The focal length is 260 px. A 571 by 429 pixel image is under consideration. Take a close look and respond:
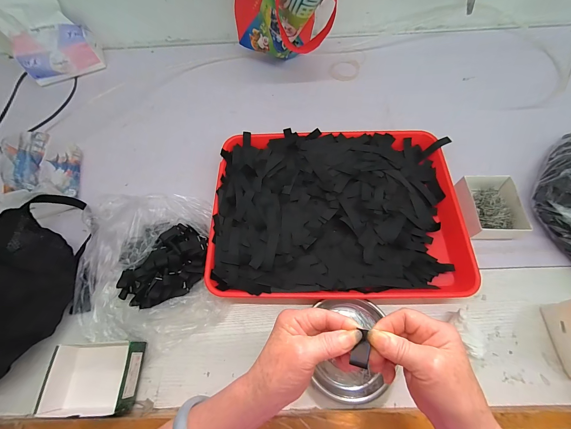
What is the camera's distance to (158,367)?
36.8cm

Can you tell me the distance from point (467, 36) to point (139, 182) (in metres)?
0.84

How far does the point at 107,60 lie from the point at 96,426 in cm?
74.9

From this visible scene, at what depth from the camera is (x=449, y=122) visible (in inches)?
21.09

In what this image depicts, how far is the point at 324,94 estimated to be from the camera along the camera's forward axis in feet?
1.93

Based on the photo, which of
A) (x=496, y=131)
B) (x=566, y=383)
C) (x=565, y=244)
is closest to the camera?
(x=566, y=383)

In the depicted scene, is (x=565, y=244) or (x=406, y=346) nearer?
(x=406, y=346)

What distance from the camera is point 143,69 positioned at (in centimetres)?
62.0

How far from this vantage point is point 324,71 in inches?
24.08

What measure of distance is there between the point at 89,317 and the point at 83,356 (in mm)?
54

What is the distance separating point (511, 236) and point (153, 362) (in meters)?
0.58

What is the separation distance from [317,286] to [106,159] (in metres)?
0.48

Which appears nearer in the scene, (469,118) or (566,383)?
(566,383)

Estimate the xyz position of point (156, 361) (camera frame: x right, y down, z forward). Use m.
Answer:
(-0.182, 0.207, 0.371)

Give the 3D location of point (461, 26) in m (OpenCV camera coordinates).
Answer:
(0.440, -0.469, 0.641)

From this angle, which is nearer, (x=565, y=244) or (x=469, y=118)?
(x=565, y=244)

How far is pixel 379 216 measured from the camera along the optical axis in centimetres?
42.0

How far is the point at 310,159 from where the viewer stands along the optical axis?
18.52 inches

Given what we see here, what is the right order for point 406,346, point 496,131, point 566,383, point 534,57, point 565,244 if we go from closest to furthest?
point 406,346, point 566,383, point 565,244, point 496,131, point 534,57

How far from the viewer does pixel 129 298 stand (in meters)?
0.40

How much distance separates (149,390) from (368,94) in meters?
0.67

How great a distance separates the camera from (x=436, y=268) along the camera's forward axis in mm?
397

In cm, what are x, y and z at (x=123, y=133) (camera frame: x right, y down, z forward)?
(-34.1, -17.1, 55.0)
